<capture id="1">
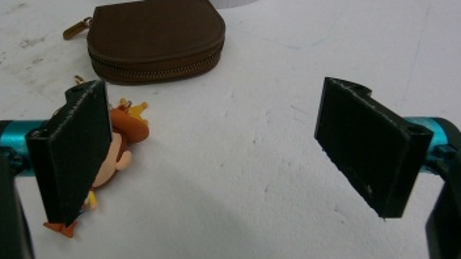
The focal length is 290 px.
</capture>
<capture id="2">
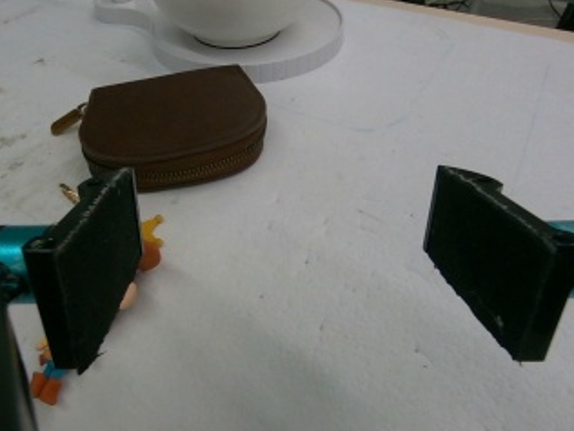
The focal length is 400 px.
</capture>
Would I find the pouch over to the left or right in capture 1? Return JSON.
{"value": "left"}
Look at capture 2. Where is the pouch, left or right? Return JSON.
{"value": "left"}
